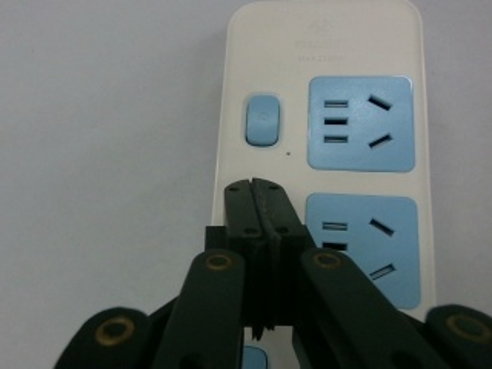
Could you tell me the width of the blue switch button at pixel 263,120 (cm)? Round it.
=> ~1 cm
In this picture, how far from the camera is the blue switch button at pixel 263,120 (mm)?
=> ~116 mm
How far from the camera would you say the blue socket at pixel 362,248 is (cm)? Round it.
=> ~10 cm
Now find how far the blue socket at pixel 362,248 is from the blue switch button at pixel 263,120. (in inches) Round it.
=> ~2 in
